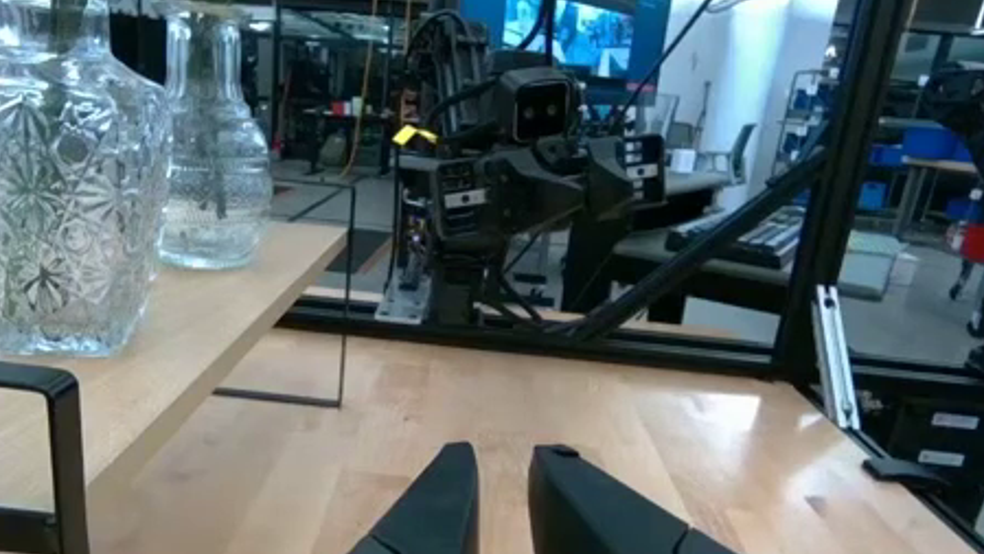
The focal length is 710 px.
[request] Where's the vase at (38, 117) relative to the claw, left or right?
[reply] left
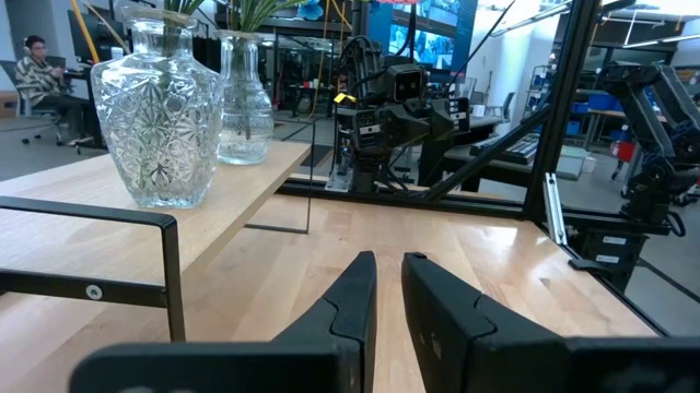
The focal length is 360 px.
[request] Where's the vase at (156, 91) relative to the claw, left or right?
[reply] left
